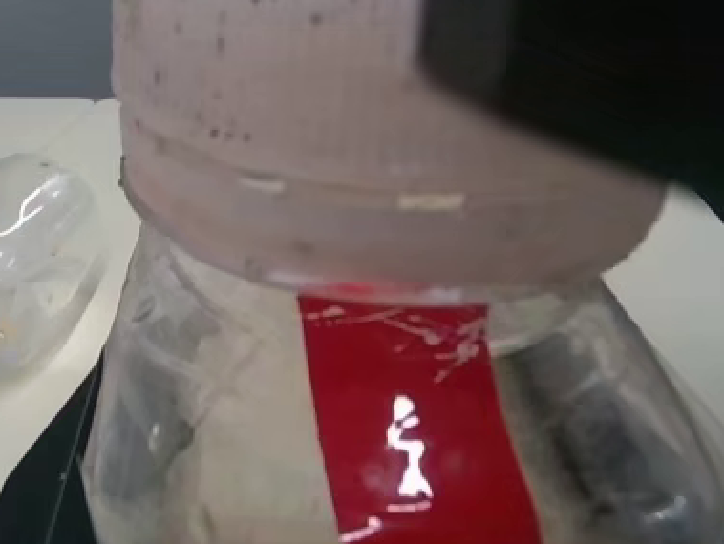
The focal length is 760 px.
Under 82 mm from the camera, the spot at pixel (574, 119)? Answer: Yes
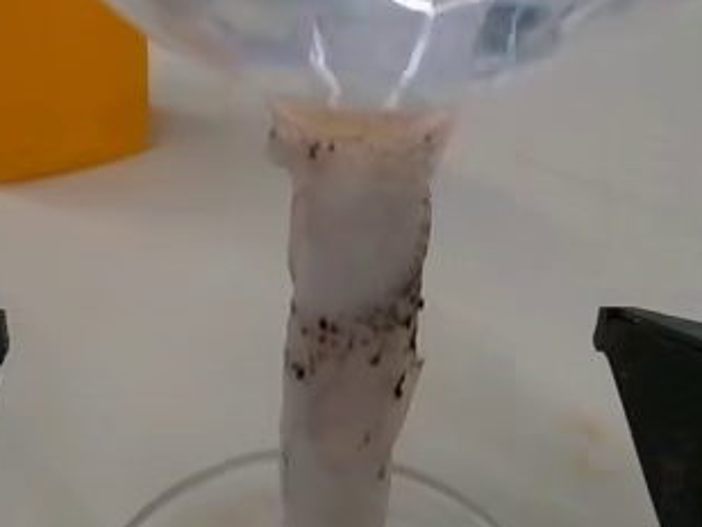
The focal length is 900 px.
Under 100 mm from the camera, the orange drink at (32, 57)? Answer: No
